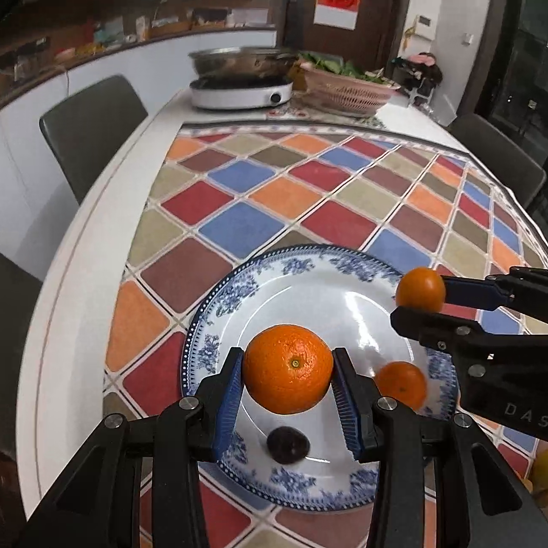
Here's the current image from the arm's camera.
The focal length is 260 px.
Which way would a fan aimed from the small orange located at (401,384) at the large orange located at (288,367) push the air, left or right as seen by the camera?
left
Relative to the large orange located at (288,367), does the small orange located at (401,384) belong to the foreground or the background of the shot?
the background
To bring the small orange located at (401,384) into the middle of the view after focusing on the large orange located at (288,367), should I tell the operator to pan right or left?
right
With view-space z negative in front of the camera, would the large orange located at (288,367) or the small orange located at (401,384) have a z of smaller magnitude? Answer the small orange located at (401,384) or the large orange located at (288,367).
the large orange
